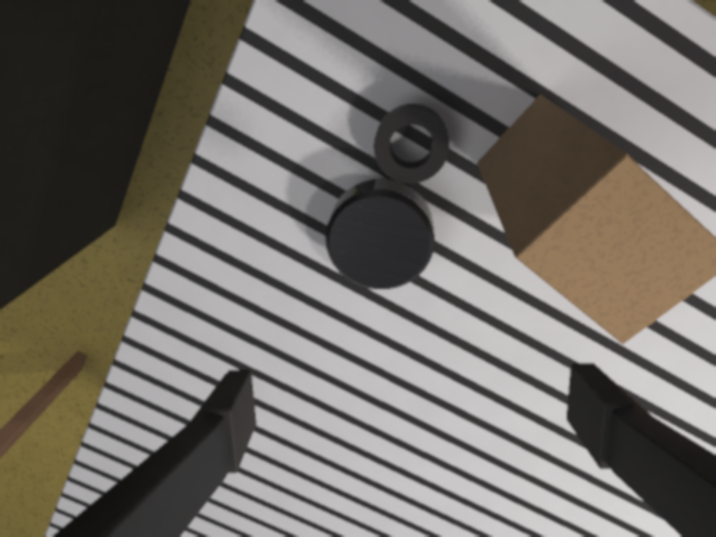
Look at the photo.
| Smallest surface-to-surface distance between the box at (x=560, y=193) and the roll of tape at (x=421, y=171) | 25 mm |
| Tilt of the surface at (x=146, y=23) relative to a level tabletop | 90 degrees |
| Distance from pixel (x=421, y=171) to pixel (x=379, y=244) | 63 mm |
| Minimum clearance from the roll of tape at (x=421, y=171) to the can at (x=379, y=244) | 4 mm |
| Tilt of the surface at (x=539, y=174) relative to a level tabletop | 90 degrees |
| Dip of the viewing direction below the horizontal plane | 62 degrees |
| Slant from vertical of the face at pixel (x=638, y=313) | 90 degrees |
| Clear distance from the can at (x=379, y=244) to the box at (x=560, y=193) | 48 mm |
